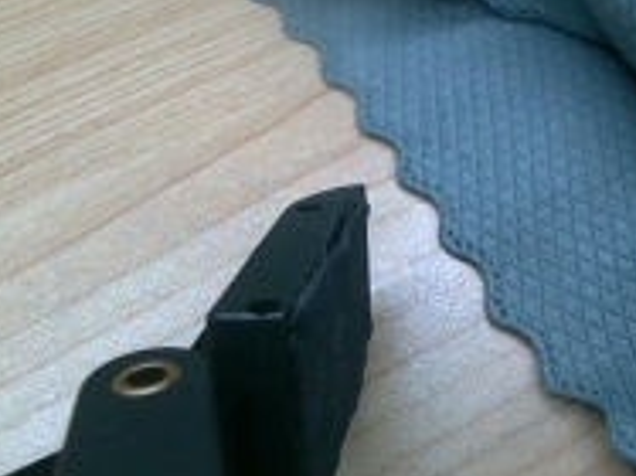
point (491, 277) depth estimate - 11 centimetres.
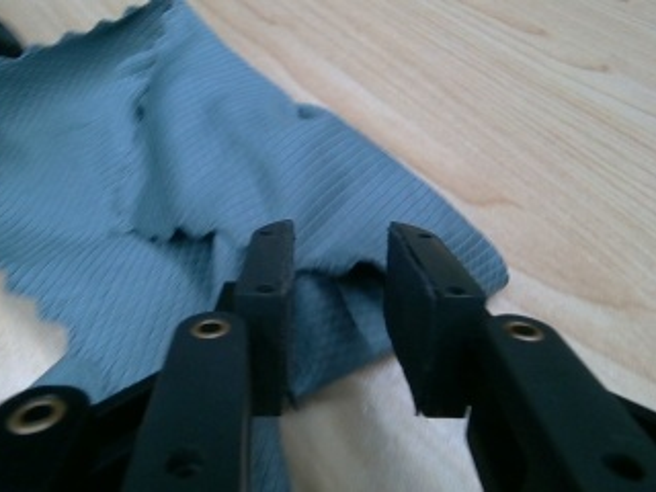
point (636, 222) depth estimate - 16 centimetres.
